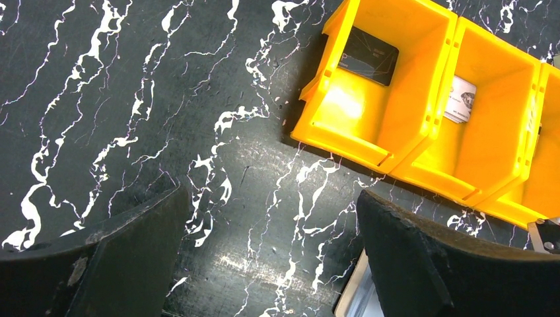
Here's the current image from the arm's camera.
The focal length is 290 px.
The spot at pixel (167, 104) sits 0.303 m from the camera.
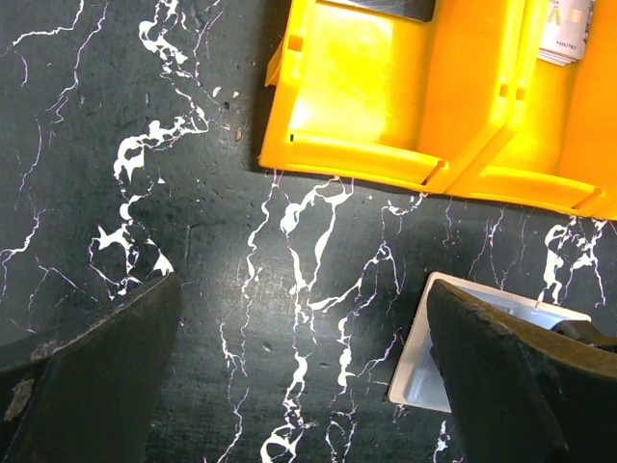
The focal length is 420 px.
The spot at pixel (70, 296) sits 0.254 m from the camera.
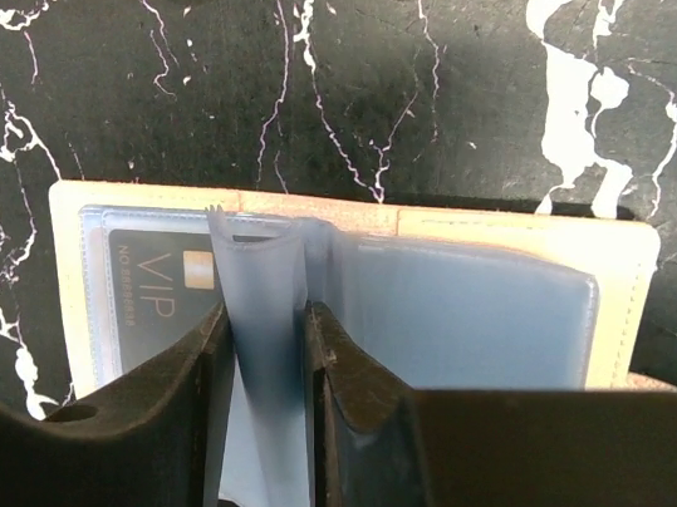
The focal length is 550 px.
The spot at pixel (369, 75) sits 0.132 m from the camera.
